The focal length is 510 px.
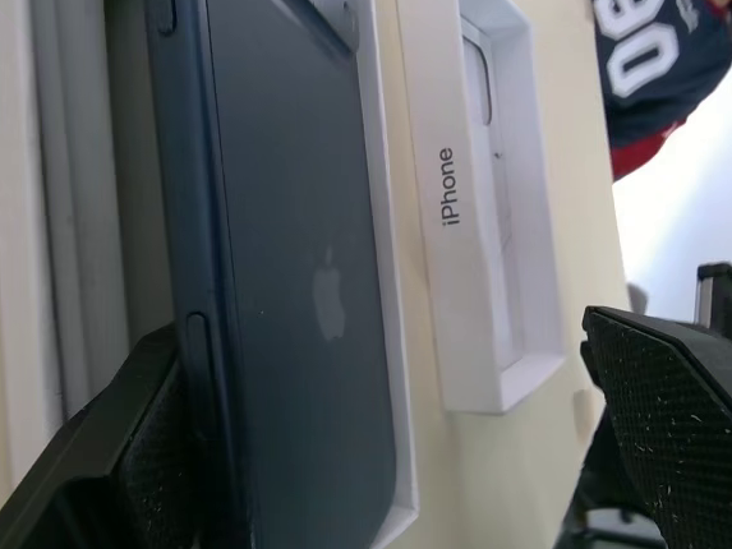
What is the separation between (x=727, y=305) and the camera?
0.647ft

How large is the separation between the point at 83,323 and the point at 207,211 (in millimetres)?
31

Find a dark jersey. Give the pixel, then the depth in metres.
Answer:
(663,47), 0.820 metres

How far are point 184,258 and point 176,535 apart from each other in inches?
1.49

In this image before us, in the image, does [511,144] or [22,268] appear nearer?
[22,268]

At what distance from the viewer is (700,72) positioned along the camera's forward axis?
0.82 m

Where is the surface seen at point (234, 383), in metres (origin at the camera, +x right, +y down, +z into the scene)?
(-0.019, 0.016, 0.072)

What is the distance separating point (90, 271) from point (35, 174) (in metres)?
0.02

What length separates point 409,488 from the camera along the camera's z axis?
155 mm

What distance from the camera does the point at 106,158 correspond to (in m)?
0.09

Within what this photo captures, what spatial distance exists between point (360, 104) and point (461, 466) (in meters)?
0.17

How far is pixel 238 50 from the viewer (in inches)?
3.24

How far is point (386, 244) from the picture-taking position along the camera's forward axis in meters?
0.15

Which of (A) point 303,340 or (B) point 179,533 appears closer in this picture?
(B) point 179,533

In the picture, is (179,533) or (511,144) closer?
(179,533)

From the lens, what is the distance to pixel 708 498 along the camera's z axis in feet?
0.21

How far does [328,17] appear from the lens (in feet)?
0.44

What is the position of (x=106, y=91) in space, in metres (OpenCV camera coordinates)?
(-0.045, -0.032, 0.086)
